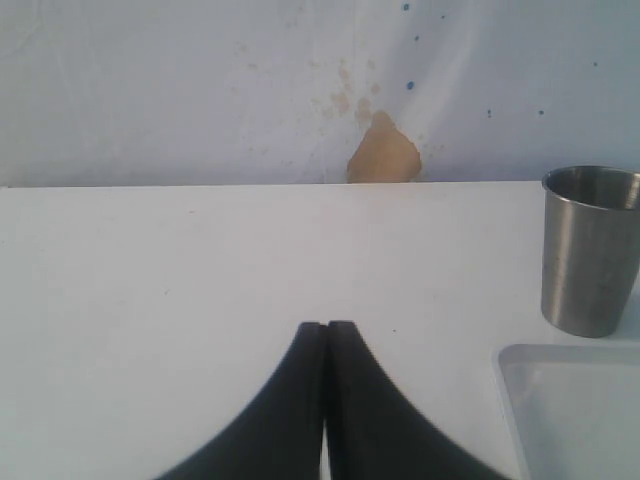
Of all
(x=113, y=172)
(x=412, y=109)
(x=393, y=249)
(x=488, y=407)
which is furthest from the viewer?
(x=113, y=172)

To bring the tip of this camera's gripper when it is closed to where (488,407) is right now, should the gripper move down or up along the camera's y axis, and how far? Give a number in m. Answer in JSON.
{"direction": "down", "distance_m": 0.101}

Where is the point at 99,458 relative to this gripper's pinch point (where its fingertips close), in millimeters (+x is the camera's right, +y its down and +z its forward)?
(-144, 124, 203)

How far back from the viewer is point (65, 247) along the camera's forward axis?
0.591 metres

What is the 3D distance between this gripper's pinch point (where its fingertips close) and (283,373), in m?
0.031

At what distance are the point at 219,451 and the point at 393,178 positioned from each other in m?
0.707

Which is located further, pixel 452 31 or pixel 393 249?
pixel 452 31

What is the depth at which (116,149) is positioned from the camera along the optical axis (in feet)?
2.504

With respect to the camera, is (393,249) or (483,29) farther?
(483,29)

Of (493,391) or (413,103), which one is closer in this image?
(493,391)

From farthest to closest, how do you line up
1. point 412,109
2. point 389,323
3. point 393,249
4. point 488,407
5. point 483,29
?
point 412,109 > point 483,29 > point 393,249 > point 389,323 > point 488,407

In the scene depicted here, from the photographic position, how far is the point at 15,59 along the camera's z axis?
709 mm

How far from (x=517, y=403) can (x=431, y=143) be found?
1.480 ft

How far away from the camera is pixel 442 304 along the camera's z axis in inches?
18.17

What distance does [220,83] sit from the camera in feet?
2.332

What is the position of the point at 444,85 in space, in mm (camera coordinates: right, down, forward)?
(176, -186, 693)

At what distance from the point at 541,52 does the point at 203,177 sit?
0.517 metres

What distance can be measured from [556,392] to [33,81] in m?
0.761

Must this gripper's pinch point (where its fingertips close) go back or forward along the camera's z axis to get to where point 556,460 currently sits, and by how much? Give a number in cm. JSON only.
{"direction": "forward", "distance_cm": 18.8}

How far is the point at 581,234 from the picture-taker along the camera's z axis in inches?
14.45

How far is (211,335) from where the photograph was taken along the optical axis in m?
0.431

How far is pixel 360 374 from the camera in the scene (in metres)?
0.089

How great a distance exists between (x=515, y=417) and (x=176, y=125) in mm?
599

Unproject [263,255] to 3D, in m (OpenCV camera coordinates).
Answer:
(-0.062, 0.042, 0.555)

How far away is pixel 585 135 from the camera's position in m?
0.709

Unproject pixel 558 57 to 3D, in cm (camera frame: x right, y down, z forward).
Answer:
(32.1, -21.5, 66.6)

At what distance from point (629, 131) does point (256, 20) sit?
1.782ft
